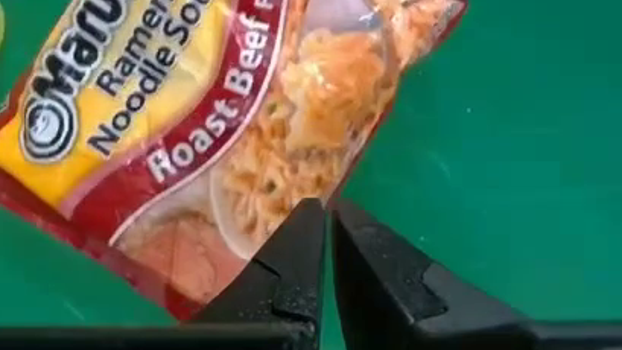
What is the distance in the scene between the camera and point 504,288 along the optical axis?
180mm

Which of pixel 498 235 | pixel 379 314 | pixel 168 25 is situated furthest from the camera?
pixel 498 235

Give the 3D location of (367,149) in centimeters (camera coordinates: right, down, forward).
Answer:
(2.0, -0.9, 18.2)

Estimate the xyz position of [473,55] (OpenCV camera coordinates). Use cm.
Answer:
(6.0, -4.4, 18.3)

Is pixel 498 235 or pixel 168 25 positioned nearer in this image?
pixel 168 25

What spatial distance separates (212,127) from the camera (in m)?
0.149

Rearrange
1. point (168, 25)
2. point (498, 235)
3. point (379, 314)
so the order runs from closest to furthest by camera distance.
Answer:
1. point (379, 314)
2. point (168, 25)
3. point (498, 235)

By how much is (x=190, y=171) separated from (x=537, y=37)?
135 mm

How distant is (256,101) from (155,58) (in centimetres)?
3.4

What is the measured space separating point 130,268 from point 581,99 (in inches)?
6.68

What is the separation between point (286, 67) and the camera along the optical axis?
5.81 inches

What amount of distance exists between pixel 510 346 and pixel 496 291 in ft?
0.502

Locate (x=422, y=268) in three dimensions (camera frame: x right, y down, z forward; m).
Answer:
(0.016, 0.013, 0.073)

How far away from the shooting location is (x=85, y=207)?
155mm

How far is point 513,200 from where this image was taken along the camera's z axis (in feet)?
0.593

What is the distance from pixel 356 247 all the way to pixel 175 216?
3.46 inches

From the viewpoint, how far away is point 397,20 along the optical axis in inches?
5.98

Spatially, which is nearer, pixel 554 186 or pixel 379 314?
pixel 379 314

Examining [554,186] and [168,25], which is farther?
[554,186]

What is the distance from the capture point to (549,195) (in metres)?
0.181

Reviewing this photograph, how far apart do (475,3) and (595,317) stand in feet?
0.392

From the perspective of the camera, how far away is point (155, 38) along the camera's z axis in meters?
0.147

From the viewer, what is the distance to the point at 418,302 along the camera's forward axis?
64 millimetres
